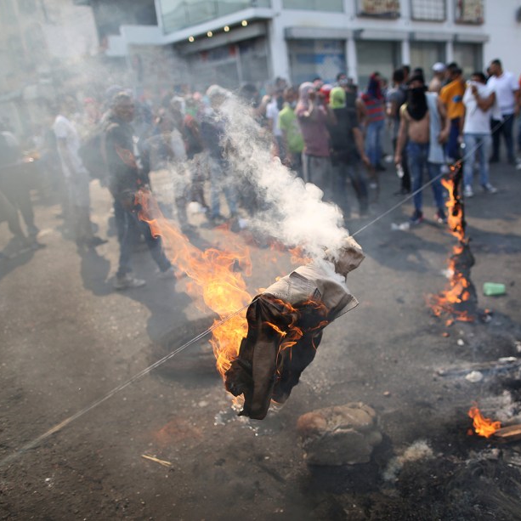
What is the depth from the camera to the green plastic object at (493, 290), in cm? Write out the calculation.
Edge pixels: (482, 288), (506, 290)
True span parallel to the image plane ≈ 27.3 cm
Span in the image = √((506 - 482)² + (290 - 288)²) = 24 px
Focal length ≈ 450 px
Depth = focal length · true span / span in the image = 450 · 27.3 / 24 = 511.9 cm
